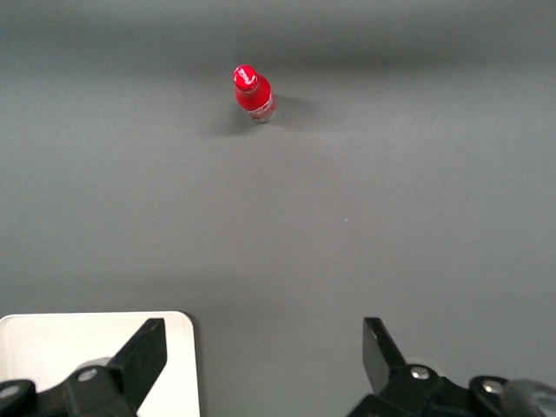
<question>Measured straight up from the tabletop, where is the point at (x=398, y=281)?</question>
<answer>Its height is 0.0 cm.</answer>
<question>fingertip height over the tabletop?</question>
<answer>The tips are 43.9 cm up.</answer>
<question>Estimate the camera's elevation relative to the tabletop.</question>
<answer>The camera is at 58.8 cm.</answer>
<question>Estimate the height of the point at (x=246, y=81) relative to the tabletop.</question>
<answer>It's 16.1 cm up.</answer>
